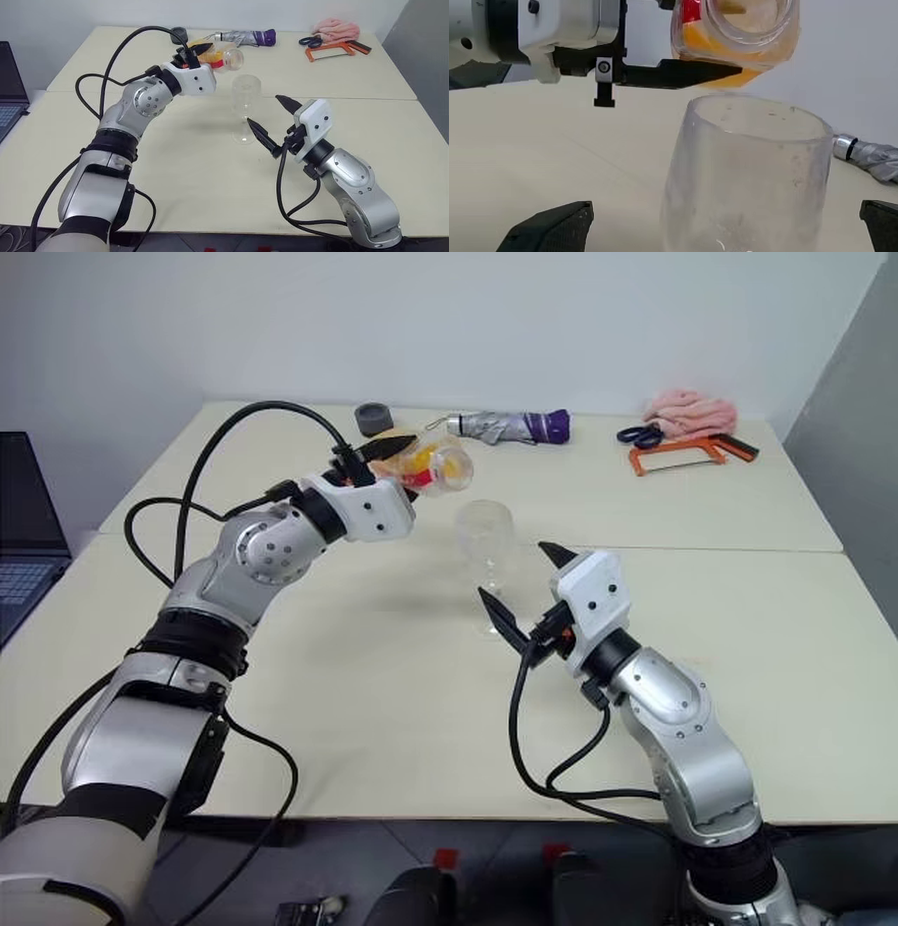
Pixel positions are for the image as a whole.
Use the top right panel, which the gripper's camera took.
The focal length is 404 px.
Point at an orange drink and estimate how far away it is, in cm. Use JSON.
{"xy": [716, 45], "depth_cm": 17.8}
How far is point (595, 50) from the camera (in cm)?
20.6
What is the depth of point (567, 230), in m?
0.086
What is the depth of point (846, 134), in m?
0.579
